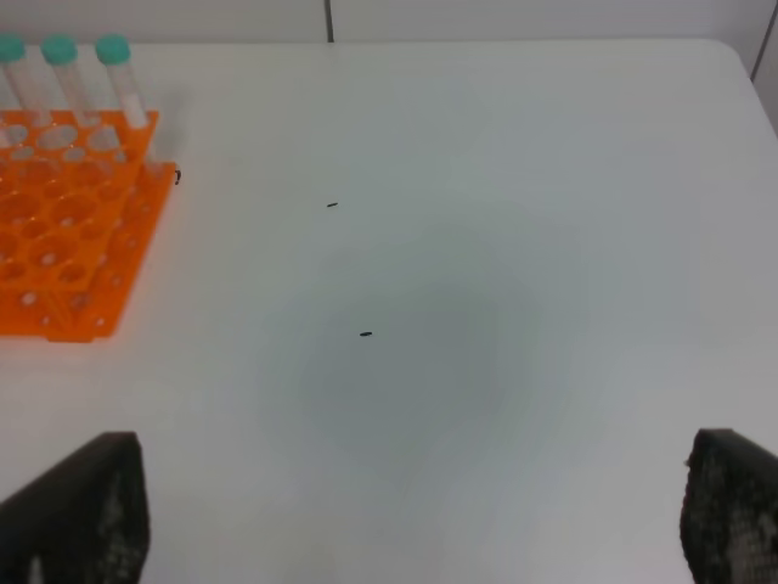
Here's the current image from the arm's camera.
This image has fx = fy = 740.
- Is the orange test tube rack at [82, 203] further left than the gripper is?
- Yes.
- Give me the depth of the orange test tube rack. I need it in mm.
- 491 mm.
